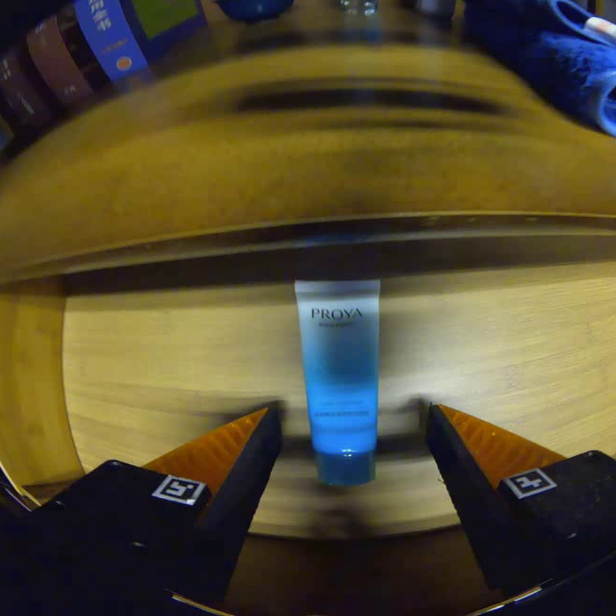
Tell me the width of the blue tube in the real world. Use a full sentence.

The breadth of the blue tube is about 3.3 centimetres.

